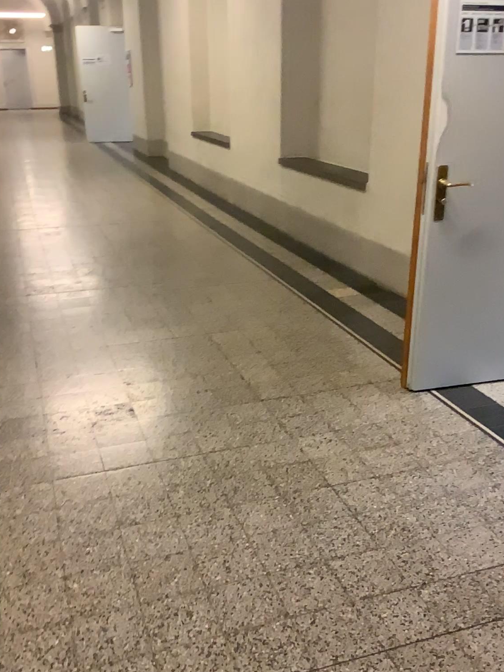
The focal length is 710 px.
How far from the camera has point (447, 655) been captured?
6.20 ft

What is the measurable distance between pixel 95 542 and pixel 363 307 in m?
2.70

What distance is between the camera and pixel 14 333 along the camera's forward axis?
421cm

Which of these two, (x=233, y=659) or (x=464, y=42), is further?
(x=464, y=42)

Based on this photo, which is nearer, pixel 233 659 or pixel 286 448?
pixel 233 659

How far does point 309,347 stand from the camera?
4020 mm

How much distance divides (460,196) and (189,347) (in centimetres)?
168

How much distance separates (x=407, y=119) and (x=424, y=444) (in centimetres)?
238

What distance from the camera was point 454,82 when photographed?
301 centimetres

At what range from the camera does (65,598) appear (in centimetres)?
211

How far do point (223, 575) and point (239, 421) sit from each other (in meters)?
1.05

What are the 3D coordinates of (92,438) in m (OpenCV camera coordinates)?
(-0.68, 0.44, 3.05)

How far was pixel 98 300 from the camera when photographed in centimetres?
477

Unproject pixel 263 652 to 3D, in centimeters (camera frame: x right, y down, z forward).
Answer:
(3, 86, 190)

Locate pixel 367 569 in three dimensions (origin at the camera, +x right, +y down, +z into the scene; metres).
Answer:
(0.36, 0.74, 2.23)

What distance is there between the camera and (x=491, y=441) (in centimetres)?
300

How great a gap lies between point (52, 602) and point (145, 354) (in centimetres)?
197

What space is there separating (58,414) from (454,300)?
192 centimetres

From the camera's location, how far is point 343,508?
2.55 m

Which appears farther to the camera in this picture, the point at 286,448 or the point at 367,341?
the point at 367,341

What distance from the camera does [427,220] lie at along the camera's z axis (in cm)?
320

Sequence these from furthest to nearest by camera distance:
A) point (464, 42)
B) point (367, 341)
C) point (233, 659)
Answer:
point (367, 341)
point (464, 42)
point (233, 659)

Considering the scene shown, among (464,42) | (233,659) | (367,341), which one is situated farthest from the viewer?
(367,341)
